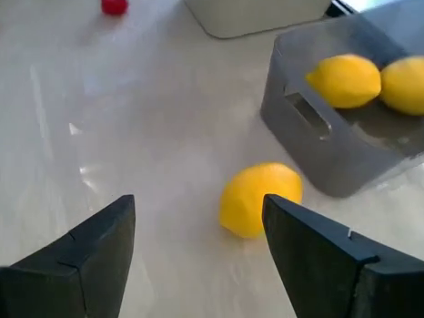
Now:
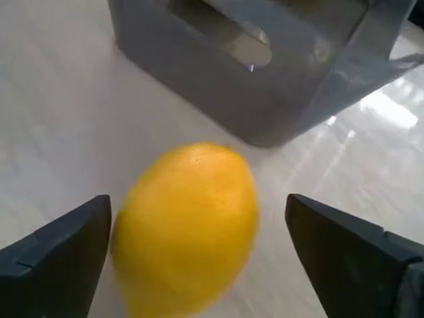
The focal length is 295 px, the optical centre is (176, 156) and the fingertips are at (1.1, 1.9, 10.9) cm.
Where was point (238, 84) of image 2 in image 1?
[315, 147]
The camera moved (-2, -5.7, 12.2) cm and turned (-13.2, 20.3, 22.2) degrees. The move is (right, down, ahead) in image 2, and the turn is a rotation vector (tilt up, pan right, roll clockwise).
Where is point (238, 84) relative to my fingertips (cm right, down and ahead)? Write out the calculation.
In image 1: (315, 147)
Lens distortion: small
Without the rotation = (315, 147) rotated by (13.2, -20.3, -22.2) degrees = (181, 51)
Disparity in x = 181 − 238 = -57 px
Pixels from centre = 181 − 176 = 5 px
Depth = (focal length × move right − pixels from centre × move ahead) / disparity = (295 × (-2) − 5 × 12.2) / (-57) = (-590 − 61) / (-57) = -651 / (-57) = 11.4 cm
Right of the camera = (x − centre x) × depth / focal length = (238 − 176) × 11.4 / 295 = 2.4 cm
Down from the camera = (y − centre y) × depth / focal length = (84 − 156) × 11.4 / 295 = -2.8 cm
Offset = (right, down, depth) − fingertips = (2.4, -2.8, 11.4) − (1.1, 1.9, 10.9) = (1.3, -4.7, 0.5) cm
Between the fingers? no
